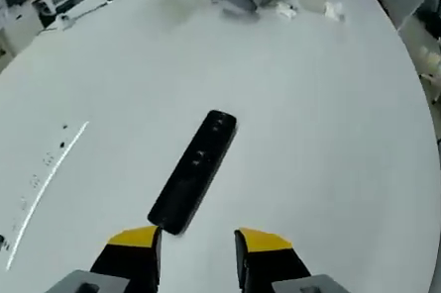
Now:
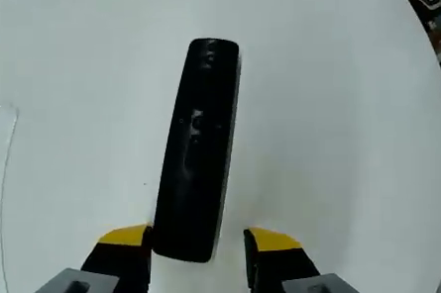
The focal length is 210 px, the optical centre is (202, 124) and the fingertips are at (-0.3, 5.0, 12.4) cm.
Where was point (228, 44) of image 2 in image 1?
[231, 117]
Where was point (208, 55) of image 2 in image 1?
[217, 122]
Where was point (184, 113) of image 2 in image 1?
[192, 151]
